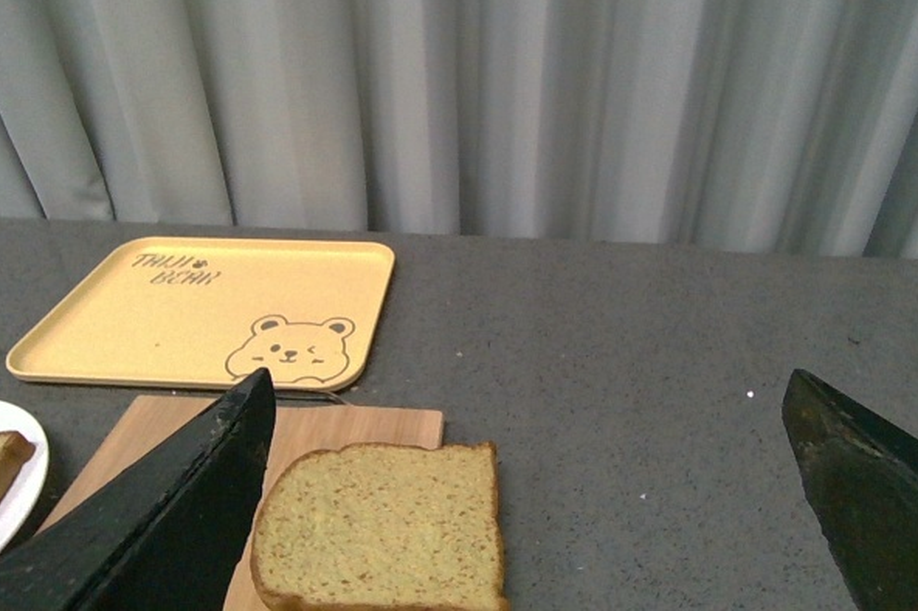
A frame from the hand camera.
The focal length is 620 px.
What's the left-right separation from the fingertips to the plate near (28, 490)? -> 29.0 centimetres to the left or so.
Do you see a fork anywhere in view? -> No, I don't see a fork.
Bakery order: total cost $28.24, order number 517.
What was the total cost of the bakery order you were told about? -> The bakery order cost $28.24 in total.
The plate near (28, 490): how far above or below the gripper axis, as the wrist camera sees it? -> You need 26.3 centimetres down.
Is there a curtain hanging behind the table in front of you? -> Yes, there is.
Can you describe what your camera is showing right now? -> A slice of bread rests on a wooden board on a dark speckled surface, with a yellow bear-themed tray behind it, part of a white plate to the left and grey drapes at the back.
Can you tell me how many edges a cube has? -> Twelve edges
